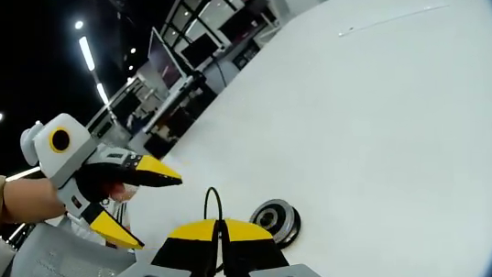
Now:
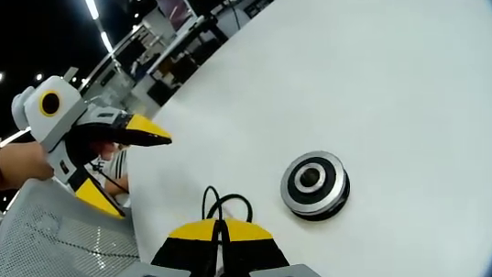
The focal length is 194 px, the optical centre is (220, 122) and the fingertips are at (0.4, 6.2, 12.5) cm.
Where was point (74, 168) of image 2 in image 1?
[87, 202]
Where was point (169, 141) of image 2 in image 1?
[179, 182]
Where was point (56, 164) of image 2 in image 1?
[67, 200]
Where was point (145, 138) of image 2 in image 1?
[155, 178]
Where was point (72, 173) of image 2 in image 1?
[86, 207]
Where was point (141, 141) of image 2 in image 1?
[151, 182]
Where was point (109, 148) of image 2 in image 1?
[119, 188]
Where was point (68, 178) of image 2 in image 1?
[81, 212]
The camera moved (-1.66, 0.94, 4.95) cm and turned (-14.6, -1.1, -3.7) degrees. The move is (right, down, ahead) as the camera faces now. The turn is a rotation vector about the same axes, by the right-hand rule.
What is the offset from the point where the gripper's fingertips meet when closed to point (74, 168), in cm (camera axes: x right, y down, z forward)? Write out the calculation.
Match in image 1: (87, 202)
Lens distortion: too large to triangulate
Estimated depth: about 14.1 cm
Right of the camera: about -13.6 cm
Down from the camera: about 4.3 cm
Offset = (right, down, depth) - fingertips = (-13.6, 4.3, 14.1) - (0.4, 6.2, 12.5) = (-14.0, -1.9, 1.6) cm
Would closing now pinch that exact spot? no
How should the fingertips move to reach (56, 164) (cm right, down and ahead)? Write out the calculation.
Match in image 1: (67, 200)
Lens distortion: too large to triangulate
Estimated depth: about 14.3 cm
Right of the camera: about -16.8 cm
Down from the camera: about 4.3 cm
Offset = (right, down, depth) - fingertips = (-16.8, 4.3, 14.3) - (0.4, 6.2, 12.5) = (-17.2, -1.9, 1.8) cm
Would closing now pinch that exact spot? no
